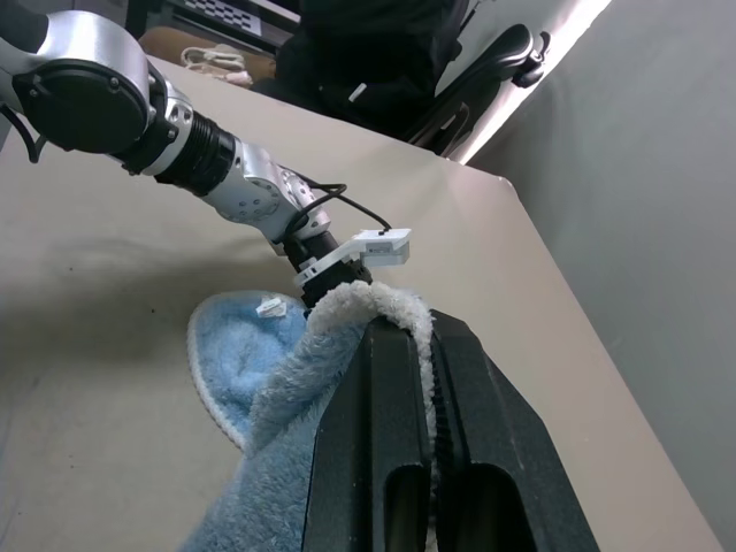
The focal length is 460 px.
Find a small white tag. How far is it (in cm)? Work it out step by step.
Location: (271, 307)
Edge pixels: (257, 307), (285, 307)
Size in pixels = 285 − 257 = 28 px
Physical size ≈ 2.6 cm
Distance from the camera = focal length × physical size / size in pixels = 460 × 2.6 / 28 = 42.7 cm
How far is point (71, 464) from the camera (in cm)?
27.8
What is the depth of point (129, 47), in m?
0.265
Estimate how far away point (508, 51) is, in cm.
89.3
